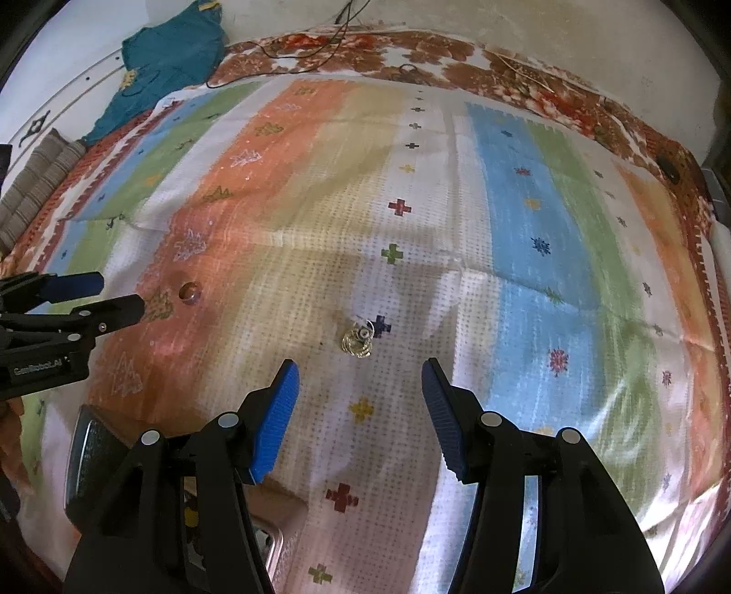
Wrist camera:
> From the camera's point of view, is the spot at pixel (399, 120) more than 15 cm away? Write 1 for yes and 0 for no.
1
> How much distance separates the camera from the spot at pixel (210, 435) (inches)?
2.5 in
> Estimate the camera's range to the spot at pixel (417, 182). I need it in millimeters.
256 mm
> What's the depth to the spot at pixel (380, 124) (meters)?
0.317 m
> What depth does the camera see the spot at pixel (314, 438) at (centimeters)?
15.5 cm
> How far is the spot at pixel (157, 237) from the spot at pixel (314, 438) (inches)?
9.7 in
